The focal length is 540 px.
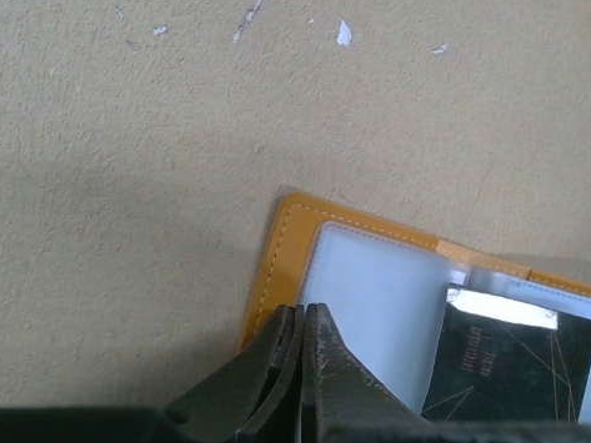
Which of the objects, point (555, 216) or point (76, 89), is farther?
point (555, 216)

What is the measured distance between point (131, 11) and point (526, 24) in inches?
5.44

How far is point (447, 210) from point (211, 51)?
0.092 metres

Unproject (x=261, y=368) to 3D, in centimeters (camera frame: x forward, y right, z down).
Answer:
(9.4, -0.6, 2.6)

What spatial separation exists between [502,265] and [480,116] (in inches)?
2.07

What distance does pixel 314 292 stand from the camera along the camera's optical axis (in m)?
0.156

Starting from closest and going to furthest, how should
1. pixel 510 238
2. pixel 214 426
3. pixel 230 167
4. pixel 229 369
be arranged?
pixel 214 426, pixel 229 369, pixel 230 167, pixel 510 238

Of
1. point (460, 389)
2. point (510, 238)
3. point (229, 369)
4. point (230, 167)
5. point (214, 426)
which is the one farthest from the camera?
point (510, 238)

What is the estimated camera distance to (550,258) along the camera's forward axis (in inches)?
8.12

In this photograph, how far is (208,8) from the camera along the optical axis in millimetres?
139

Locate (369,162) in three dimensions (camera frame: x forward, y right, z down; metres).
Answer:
(0.164, 0.023, -0.018)

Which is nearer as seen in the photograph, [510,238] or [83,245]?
[83,245]

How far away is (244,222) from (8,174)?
57 mm

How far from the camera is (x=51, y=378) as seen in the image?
0.129m

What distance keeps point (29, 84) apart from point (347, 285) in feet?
0.320

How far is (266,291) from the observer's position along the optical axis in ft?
0.496

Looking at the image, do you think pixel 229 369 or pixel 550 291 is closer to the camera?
pixel 229 369

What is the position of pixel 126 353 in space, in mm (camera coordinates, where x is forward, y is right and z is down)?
(137, -42, 33)

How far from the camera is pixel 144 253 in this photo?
0.449 ft

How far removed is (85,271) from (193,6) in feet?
0.231

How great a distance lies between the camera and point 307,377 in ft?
0.298

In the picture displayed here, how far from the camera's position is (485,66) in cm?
18.3

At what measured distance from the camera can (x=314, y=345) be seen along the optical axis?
10.7cm
